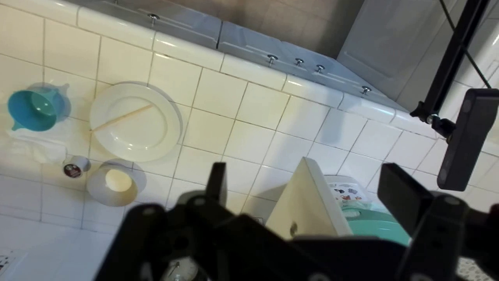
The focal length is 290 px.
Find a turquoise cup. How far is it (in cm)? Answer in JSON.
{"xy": [35, 104], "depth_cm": 66.7}
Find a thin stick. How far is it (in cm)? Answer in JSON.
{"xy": [144, 108], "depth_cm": 68.6}
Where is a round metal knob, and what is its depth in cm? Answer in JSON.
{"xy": [273, 57], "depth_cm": 78.9}
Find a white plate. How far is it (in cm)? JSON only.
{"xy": [139, 139], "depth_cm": 72.4}
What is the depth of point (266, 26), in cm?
153.6
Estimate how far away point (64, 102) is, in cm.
67.3
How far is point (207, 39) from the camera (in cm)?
79.4
